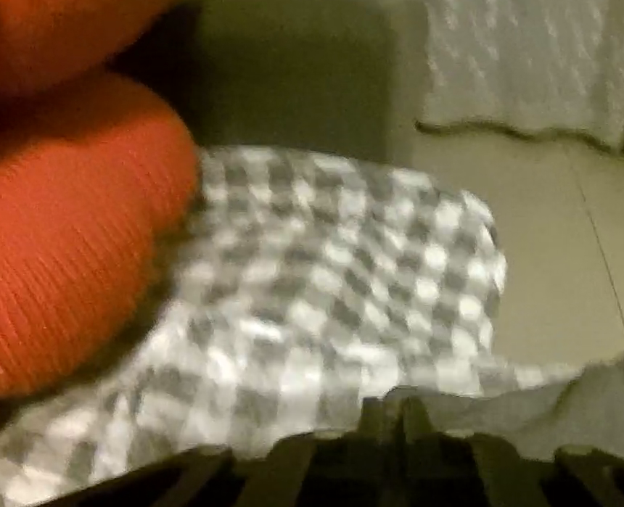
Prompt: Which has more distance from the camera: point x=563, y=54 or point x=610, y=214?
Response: Point x=563, y=54.

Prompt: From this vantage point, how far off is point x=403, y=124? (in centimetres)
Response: Roughly 38.1 cm.

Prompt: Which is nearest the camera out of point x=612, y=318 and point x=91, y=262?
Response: Point x=91, y=262.

